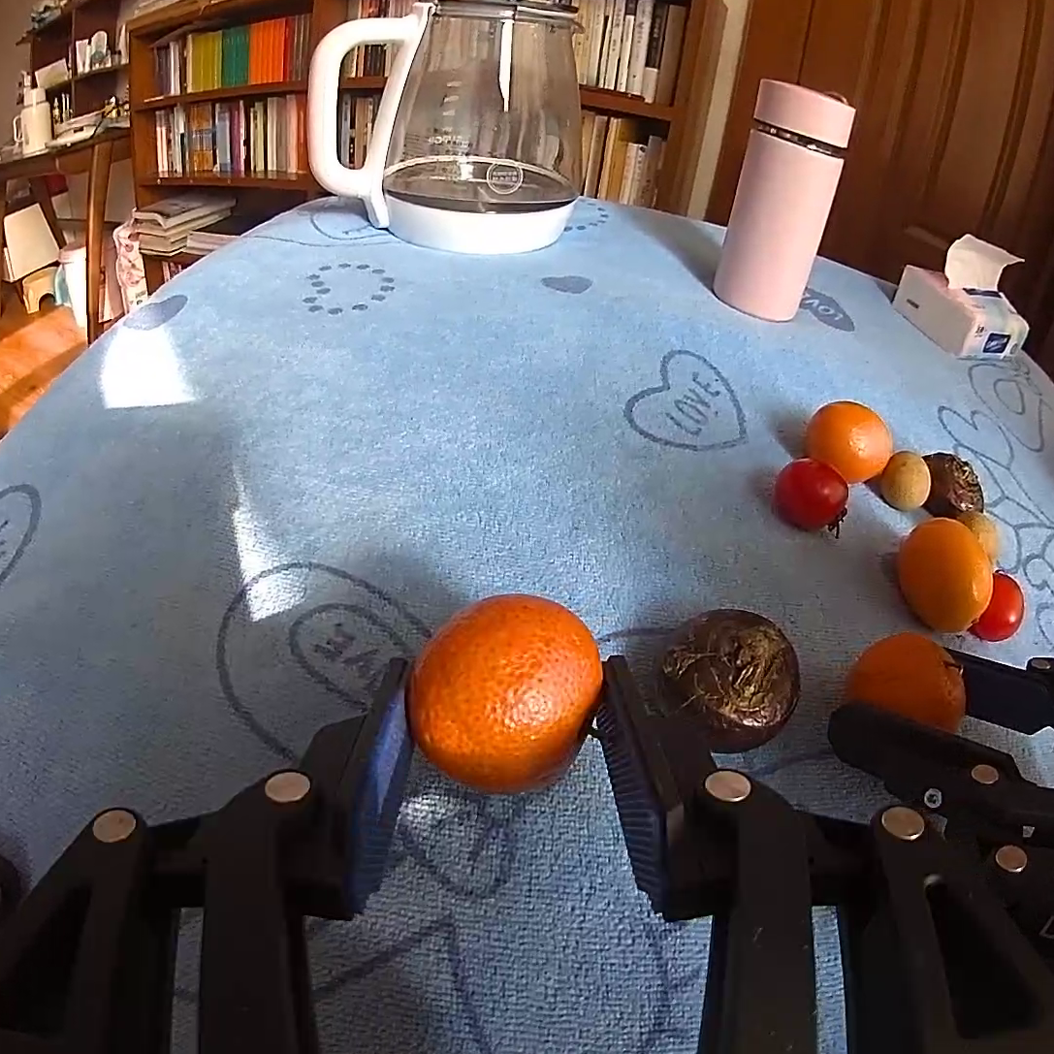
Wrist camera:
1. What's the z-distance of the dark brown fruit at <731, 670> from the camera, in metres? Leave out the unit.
0.141
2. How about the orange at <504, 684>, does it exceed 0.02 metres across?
yes
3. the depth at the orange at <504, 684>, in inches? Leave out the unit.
3.9
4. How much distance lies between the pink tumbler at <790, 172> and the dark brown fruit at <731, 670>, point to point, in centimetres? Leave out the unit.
31.7
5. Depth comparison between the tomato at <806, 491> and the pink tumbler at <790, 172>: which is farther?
pink tumbler
